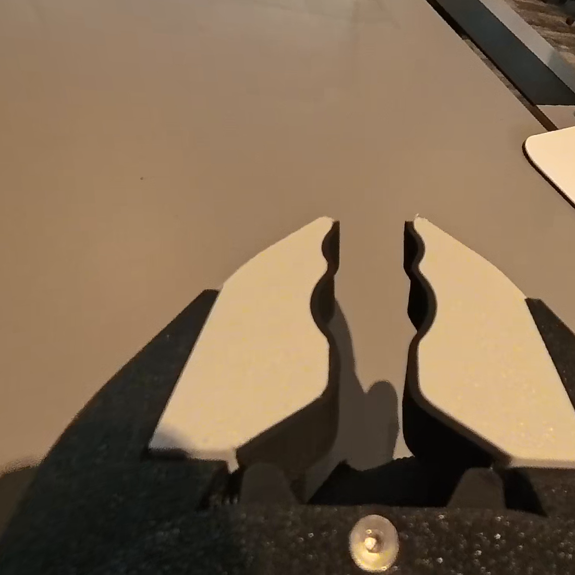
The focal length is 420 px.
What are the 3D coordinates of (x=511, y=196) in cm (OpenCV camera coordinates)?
(16.3, -6.6, 27.6)

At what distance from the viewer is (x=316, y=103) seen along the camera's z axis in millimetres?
282

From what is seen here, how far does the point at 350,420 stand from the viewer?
17.2cm

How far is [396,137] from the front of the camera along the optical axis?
0.281 metres

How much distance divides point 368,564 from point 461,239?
219mm

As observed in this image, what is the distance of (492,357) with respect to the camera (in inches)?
2.96

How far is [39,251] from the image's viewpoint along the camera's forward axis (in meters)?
0.187

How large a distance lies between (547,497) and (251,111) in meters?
0.256

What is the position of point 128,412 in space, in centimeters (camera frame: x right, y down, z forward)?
(-2.4, 1.9, 7.6)

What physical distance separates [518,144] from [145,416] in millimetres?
355

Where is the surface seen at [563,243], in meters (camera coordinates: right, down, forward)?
(0.194, -0.031, 0.261)

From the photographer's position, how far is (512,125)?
1.087 feet

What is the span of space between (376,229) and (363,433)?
0.364 ft

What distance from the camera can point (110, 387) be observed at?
8.2 cm

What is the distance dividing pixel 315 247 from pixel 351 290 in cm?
9.9

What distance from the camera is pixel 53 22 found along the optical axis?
0.265 metres

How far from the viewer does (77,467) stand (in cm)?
7.0
